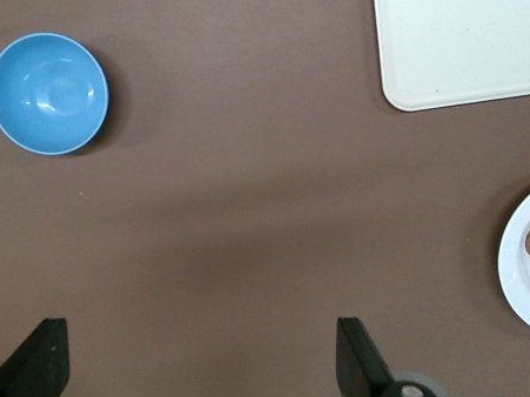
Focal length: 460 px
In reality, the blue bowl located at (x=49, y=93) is 14.0 cm wide.
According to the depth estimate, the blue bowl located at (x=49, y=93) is 55.1 cm from the camera.
